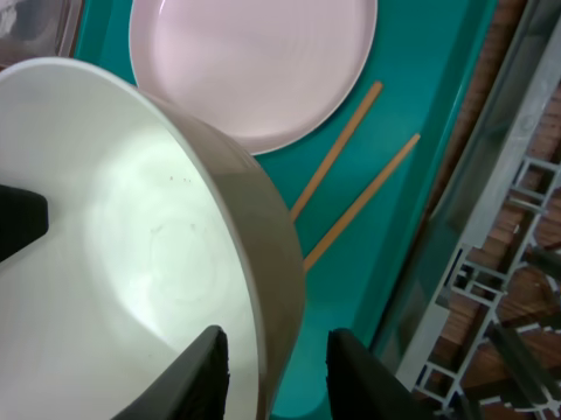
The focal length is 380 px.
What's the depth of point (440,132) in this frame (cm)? Its depth is about 24.0 centimetres.
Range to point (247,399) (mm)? Around 113 millimetres.
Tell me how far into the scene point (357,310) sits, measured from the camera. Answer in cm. 27.2 centimetres, roughly.
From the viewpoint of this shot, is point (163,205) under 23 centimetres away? yes
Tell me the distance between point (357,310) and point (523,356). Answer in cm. It comes to 10.4 centimetres.
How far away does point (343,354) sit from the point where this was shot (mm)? 79 millimetres.
